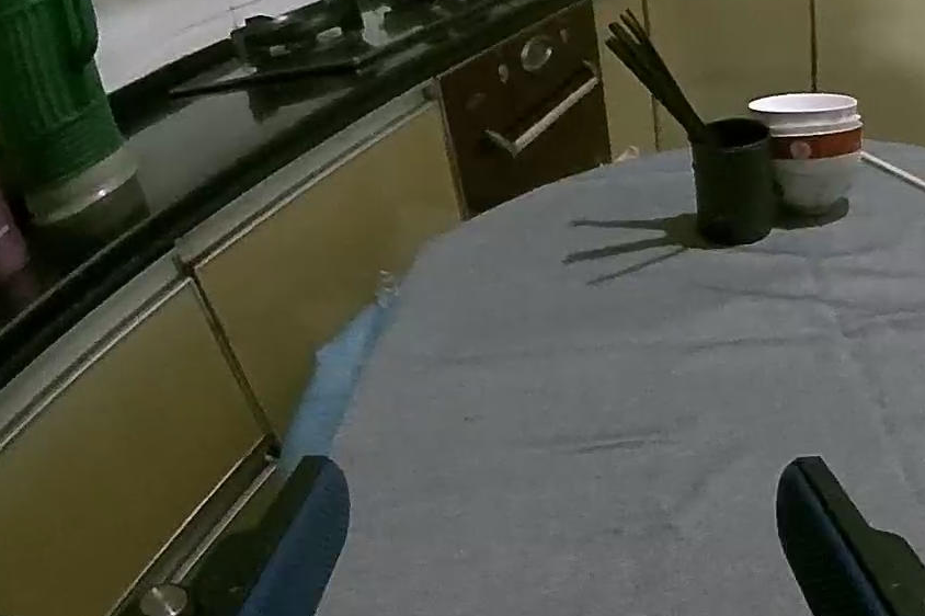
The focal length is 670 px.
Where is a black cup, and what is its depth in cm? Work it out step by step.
Position in the image: (732, 162)
Edges: (694, 184), (773, 178)
Size in the image = sqrt((773 - 694)^2 + (184 - 178)^2) = 79 px
True size ≈ 7.6 cm
Depth = focal length * true size / size in the image = 670 * 7.6 / 79 = 64.5 cm
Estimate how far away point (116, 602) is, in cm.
44.2
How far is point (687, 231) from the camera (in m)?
0.66
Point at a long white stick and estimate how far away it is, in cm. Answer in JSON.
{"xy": [878, 162], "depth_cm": 74.0}
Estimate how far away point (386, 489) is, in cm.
42.6
